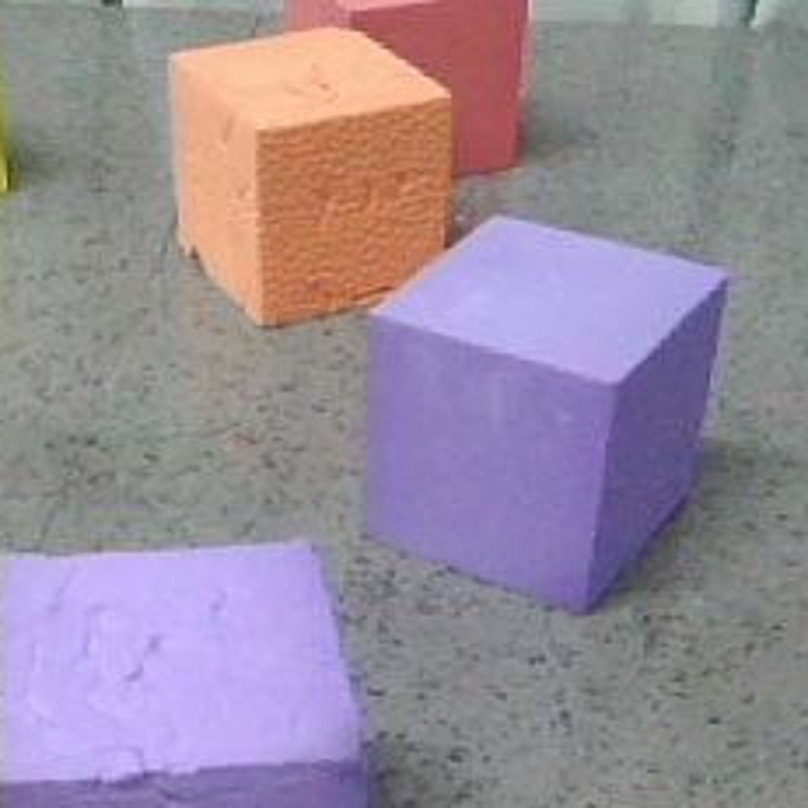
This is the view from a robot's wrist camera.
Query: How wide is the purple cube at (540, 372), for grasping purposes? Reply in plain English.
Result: The span of the purple cube at (540, 372) from edge to edge is 81 mm.
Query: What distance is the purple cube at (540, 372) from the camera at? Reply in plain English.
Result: In camera coordinates, the purple cube at (540, 372) has a depth of 358 mm.
